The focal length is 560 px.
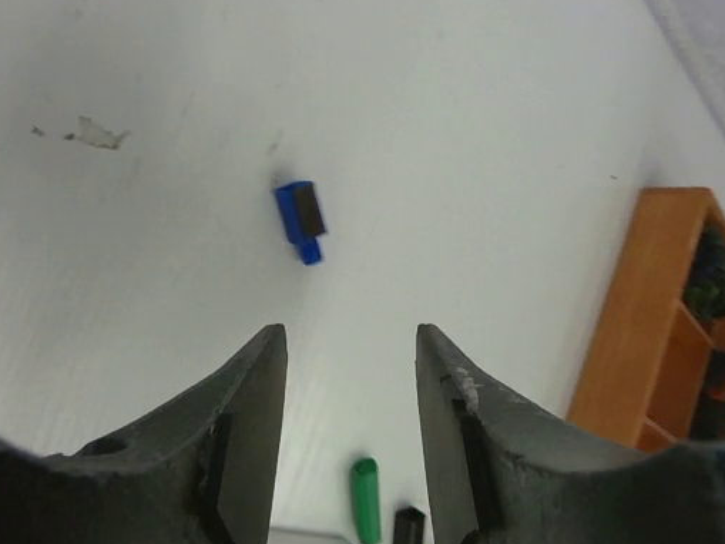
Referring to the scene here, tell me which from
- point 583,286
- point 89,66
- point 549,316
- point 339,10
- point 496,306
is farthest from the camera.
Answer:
point 583,286

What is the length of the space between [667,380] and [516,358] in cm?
17.6

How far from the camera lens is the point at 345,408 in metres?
0.255

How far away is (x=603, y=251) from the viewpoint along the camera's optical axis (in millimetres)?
399

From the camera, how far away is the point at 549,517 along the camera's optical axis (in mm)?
51

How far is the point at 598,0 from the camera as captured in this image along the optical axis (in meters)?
0.359

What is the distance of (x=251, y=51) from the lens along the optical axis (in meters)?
0.205

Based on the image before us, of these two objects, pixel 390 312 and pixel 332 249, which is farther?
pixel 390 312

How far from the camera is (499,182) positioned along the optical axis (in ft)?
1.022

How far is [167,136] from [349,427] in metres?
0.151

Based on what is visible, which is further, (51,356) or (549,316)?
(549,316)

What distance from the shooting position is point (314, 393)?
0.797 ft

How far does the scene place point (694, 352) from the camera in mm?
433

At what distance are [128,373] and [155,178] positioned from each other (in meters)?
0.067

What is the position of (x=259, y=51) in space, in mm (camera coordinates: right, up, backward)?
(-39, 83, -207)

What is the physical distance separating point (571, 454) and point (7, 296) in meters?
0.163

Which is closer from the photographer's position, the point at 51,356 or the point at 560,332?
the point at 51,356

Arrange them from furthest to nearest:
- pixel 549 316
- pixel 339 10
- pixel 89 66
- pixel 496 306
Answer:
pixel 549 316
pixel 496 306
pixel 339 10
pixel 89 66

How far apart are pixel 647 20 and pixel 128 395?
16.80 inches

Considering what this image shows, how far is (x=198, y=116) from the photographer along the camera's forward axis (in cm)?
19.4

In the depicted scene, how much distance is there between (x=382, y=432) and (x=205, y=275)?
0.405ft

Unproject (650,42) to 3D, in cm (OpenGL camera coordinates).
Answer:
(21.5, 17.2, -41.2)

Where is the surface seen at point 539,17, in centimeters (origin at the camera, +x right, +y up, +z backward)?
(10.2, 14.7, -31.8)
